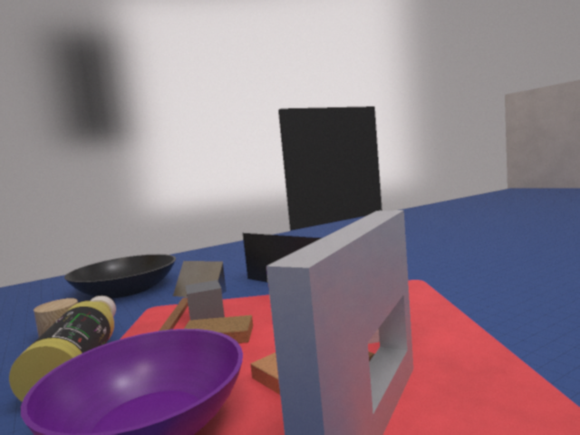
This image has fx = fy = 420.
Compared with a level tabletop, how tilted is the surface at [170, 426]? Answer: Roughly 68°.
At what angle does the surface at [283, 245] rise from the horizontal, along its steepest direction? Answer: Roughly 90°.
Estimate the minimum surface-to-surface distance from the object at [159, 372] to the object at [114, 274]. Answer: Roughly 233 mm.
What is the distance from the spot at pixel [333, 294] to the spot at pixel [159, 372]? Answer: Roughly 199 mm.
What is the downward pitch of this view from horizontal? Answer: Roughly 8°.
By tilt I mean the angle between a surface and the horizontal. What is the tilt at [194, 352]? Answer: Roughly 59°.
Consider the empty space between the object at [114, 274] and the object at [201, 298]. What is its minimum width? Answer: Roughly 112 mm.
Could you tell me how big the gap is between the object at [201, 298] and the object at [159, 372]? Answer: Roughly 105 mm.
